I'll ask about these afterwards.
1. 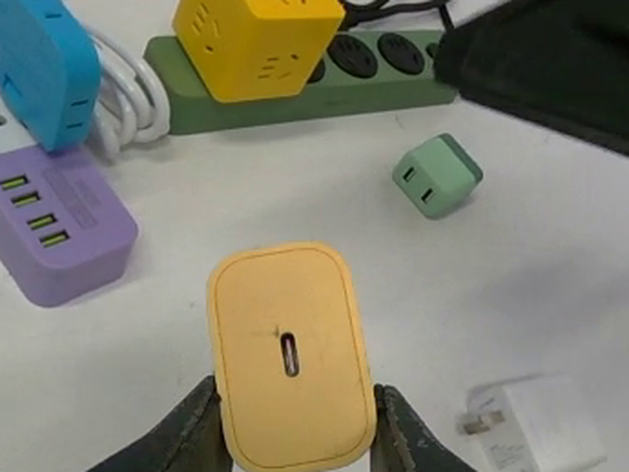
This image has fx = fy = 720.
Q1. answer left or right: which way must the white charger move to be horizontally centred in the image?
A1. left

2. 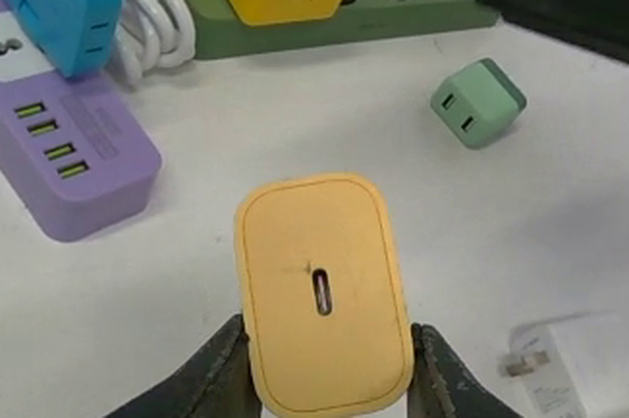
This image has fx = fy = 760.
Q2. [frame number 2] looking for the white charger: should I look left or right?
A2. right

